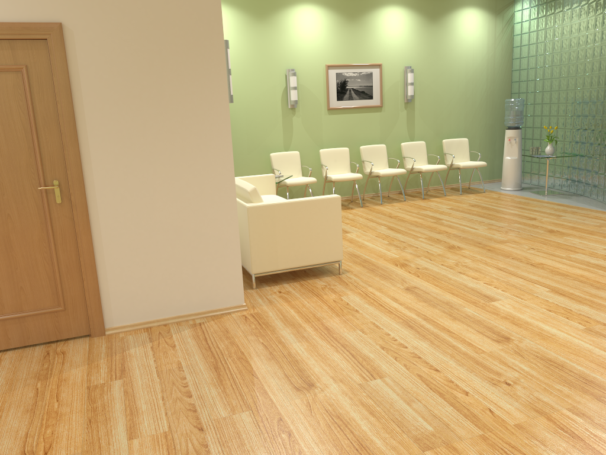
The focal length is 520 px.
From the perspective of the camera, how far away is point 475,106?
9.37 meters

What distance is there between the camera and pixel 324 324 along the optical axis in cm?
376

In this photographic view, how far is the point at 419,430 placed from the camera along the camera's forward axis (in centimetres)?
250

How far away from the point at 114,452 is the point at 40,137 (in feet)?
6.78

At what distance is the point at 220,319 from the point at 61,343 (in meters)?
1.11

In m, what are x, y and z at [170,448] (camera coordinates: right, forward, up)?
(-0.62, 2.45, -1.03)

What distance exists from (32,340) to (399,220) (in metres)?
4.71

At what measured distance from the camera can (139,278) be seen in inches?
150

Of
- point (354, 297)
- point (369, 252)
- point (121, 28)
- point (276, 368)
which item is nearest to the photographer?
point (276, 368)

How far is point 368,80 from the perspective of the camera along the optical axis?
28.1 feet

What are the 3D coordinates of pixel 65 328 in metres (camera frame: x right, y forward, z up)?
(-1.67, 3.69, -0.71)

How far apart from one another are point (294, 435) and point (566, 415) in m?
1.32

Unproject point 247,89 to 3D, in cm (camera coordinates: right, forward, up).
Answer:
(-83, 789, 207)

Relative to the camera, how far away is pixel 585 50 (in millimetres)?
7769

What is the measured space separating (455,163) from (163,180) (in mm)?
6353

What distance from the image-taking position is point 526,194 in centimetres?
843

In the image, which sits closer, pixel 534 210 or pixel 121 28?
pixel 121 28

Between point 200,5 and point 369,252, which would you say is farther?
point 369,252

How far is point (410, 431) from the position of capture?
2494 mm

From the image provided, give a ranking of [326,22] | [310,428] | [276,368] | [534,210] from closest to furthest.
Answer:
[310,428]
[276,368]
[534,210]
[326,22]

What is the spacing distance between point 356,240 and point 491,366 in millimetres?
3147

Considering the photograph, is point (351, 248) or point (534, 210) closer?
point (351, 248)

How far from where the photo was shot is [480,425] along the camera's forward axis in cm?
251
